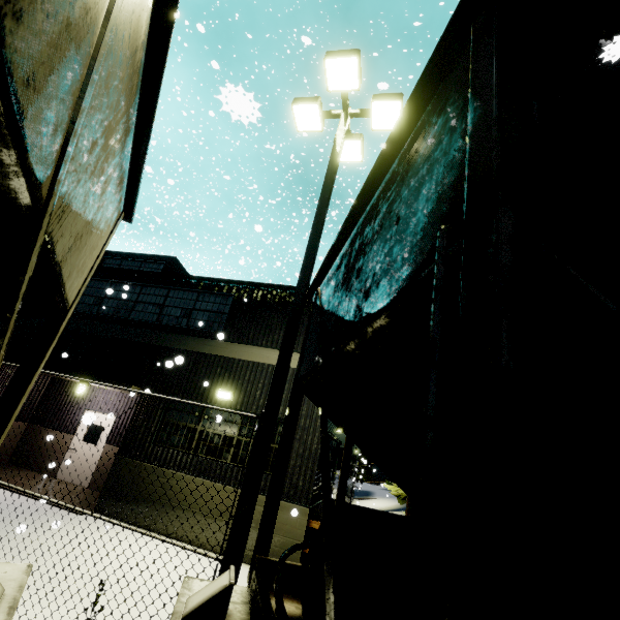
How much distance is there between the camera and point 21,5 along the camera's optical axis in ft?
2.46

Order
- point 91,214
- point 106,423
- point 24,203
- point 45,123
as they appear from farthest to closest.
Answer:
point 106,423
point 91,214
point 24,203
point 45,123

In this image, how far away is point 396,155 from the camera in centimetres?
198

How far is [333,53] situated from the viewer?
6583mm

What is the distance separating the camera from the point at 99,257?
2950 mm

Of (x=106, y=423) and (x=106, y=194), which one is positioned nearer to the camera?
(x=106, y=194)

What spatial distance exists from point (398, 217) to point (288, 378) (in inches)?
341

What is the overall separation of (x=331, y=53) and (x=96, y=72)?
22.5 ft

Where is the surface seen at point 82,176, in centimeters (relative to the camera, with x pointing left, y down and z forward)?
(111, -65, 162)

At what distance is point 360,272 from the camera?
81.2 inches

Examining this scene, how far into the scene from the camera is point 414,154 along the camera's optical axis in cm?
166

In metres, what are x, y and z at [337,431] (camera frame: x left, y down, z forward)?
(-0.96, 4.28, 11.50)

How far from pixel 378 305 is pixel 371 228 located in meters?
0.75

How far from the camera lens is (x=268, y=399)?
16.2 feet

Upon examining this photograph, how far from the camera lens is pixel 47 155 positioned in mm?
1176

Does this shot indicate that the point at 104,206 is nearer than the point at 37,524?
Yes

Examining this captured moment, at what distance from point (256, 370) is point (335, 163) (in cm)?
625

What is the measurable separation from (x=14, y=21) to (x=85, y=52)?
440 millimetres

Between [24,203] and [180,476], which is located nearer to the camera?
[24,203]

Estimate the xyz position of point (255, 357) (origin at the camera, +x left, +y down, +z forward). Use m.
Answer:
(1.70, 1.50, 10.33)

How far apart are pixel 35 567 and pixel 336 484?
10465mm

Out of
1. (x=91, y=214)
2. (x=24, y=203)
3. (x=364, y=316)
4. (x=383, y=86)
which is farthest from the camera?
(x=383, y=86)

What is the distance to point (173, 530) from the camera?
28.1 feet
